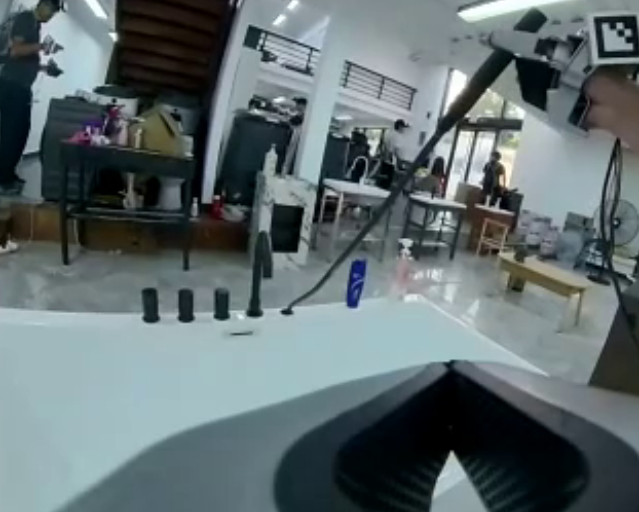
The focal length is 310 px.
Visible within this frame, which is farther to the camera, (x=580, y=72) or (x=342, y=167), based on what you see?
(x=342, y=167)

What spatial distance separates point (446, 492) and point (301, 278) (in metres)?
2.384

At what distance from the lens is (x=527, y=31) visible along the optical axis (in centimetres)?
26.8

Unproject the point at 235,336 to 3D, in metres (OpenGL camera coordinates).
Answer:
(-0.250, -0.233, -0.958)

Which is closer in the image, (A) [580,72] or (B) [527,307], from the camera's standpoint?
(A) [580,72]

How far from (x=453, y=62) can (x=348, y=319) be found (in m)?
4.091

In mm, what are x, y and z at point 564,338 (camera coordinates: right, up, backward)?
(2015, -797, -2097)

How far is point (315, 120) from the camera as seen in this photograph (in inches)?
117.23

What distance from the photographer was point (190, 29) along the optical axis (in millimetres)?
3376

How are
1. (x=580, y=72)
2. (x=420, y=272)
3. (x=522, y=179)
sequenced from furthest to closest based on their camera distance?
(x=522, y=179)
(x=420, y=272)
(x=580, y=72)

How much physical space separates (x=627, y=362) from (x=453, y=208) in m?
2.796

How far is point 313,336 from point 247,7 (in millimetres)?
3435

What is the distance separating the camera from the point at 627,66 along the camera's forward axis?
0.187 metres

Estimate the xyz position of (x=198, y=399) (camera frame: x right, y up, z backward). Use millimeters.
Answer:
(-288, -324, -726)

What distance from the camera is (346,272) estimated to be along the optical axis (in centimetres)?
310.8

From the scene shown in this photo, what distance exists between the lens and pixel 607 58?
0.192 metres

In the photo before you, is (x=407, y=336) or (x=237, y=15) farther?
(x=237, y=15)

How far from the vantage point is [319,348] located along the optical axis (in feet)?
3.103

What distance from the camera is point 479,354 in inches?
36.06

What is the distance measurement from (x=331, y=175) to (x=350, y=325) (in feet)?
9.116

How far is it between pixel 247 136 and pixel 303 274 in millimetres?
1464

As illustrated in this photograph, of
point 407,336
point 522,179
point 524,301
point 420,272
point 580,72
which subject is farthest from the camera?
point 522,179

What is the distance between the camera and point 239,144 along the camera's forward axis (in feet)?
10.182
